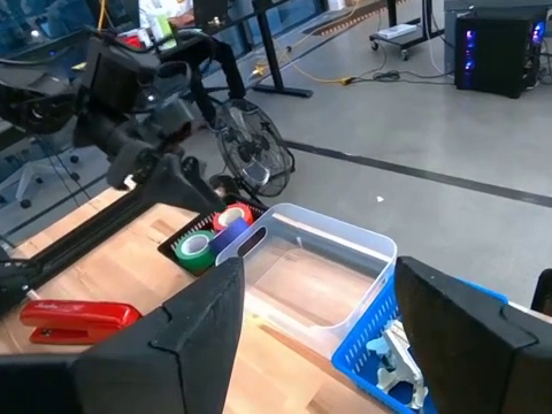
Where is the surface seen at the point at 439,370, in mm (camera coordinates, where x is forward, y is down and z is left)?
(79, 36, -36)

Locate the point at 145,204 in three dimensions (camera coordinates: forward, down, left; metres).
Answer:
(0.774, -0.006, 0.269)

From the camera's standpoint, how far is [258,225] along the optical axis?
524 millimetres

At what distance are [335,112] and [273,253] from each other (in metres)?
2.60

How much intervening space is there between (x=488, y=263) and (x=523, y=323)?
1.64 meters

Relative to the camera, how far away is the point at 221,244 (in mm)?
543

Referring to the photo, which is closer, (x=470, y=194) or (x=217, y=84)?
(x=470, y=194)

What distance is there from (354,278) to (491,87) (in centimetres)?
274.6

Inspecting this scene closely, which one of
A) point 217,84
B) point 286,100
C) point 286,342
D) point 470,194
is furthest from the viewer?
point 217,84

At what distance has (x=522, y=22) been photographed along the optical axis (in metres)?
2.23

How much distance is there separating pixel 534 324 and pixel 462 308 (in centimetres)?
1.2

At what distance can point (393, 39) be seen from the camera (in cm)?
351.0

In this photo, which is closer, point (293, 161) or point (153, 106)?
point (153, 106)

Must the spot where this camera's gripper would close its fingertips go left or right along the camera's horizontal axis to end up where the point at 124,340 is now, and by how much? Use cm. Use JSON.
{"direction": "left", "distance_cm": 3.9}

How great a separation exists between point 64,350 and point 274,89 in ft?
11.12

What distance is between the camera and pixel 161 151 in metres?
0.42

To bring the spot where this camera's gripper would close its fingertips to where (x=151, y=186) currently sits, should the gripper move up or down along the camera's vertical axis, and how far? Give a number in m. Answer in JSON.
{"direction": "up", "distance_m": 0.041}

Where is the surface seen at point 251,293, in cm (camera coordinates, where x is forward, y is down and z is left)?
(52.4, 12.2, 3.4)

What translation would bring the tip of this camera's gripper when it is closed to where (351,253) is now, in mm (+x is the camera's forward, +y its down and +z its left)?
(395, 45, -88)

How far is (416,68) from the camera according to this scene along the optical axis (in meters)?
3.27

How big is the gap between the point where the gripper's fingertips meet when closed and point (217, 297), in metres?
0.04

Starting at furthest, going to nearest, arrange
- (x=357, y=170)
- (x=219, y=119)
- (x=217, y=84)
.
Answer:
1. (x=217, y=84)
2. (x=357, y=170)
3. (x=219, y=119)

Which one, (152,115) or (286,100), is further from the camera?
(286,100)

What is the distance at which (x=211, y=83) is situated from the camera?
148.17 inches

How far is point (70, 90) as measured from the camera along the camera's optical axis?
44.6 cm

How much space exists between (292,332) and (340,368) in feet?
0.38

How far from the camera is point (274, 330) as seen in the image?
46.8 cm
